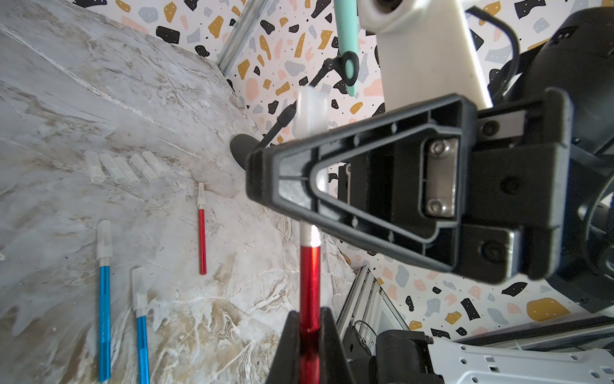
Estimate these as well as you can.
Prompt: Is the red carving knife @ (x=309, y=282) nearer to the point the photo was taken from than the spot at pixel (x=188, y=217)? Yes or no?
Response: yes

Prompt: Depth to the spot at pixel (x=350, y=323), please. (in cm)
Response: 44.6 centimetres

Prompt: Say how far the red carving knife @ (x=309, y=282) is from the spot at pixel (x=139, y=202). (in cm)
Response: 29.0 centimetres

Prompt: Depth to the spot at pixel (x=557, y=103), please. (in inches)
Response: 3.0 inches

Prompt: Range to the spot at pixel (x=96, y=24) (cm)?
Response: 38.7 centimetres

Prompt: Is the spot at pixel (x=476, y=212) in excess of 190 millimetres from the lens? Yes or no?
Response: no

